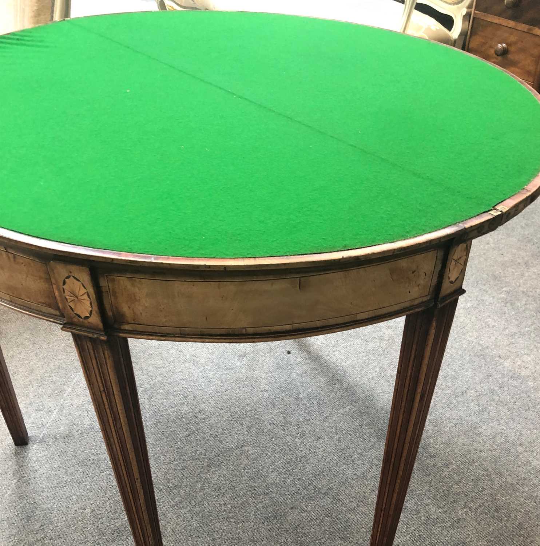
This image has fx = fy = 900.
How far from the point at (453, 131) is the oval inlay medallion near (77, 297)? A rough figure will do.

Looks like 0.6 m.

Depth estimate for the oval inlay medallion near (77, 297), please. A rough figure will do.

Close to 1.1 m.

how far away is the point at (412, 414) from the camera in this shot
A rough figure will do.

It's about 1.4 m away.

Determine whether the point at (356, 178) is positioned at a distance of less than 0.7 m from the camera. Write 1 for yes and 0 for no.

0

What depth does the camera see the point at (453, 131) at? A rough figure will do.

Maybe 1.4 m.

Would the point at (440, 129) be more than 0.6 m from the camera in this shot? Write 1 for yes and 0 for no.

1

How far do you reckon the point at (412, 414) is from the point at (356, 178)? A rough figure will do.

0.4 m or so.

